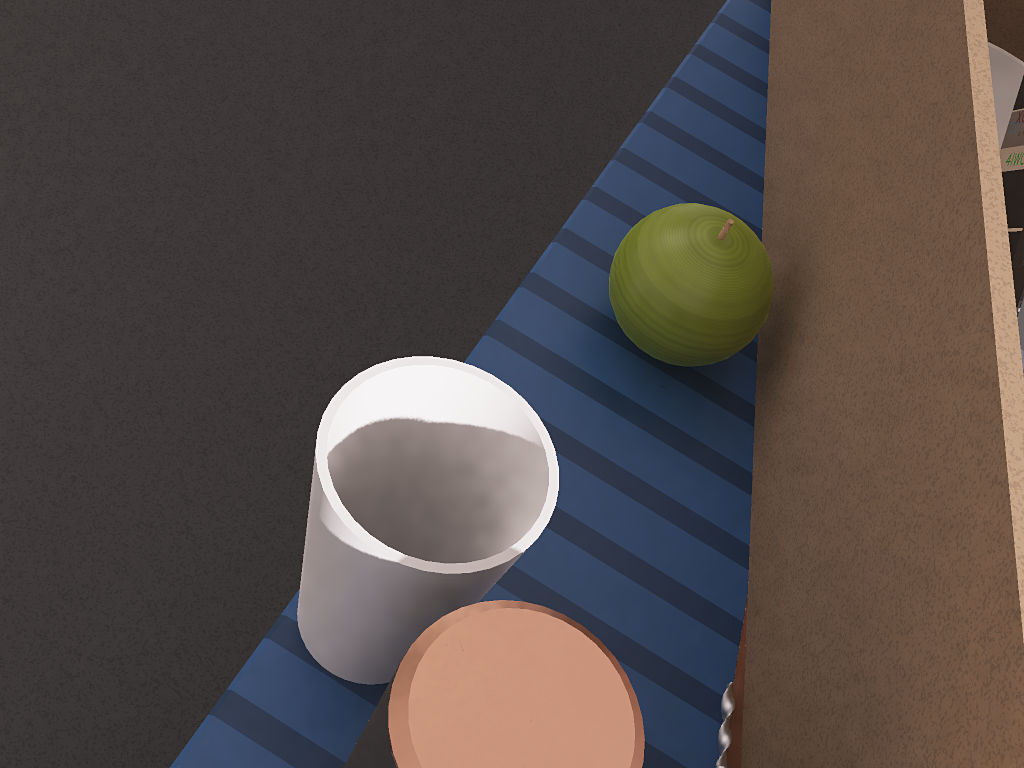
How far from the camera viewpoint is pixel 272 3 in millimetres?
1891

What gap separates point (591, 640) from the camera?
34.7 cm

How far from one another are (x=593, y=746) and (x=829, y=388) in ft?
0.673

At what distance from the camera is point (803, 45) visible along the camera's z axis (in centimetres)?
64.3

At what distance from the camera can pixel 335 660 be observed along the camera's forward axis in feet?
1.444

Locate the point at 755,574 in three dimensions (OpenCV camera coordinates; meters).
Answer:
(0.093, 0.072, 0.511)

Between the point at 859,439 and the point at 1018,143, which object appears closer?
the point at 859,439

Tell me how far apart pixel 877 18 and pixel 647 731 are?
30.0cm

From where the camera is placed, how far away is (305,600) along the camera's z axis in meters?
0.431

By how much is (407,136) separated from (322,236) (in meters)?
0.223

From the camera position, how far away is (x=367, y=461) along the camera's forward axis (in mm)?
426

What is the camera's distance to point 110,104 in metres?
1.710

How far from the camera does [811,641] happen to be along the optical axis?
17.49 inches

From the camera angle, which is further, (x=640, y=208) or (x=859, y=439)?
(x=640, y=208)

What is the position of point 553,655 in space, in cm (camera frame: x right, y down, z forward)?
(1.1, 6.9, 34.2)

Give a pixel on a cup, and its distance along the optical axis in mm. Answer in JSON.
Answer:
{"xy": [422, 497], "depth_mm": 446}

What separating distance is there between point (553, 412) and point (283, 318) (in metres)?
1.109

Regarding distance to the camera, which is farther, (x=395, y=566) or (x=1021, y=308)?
(x=1021, y=308)
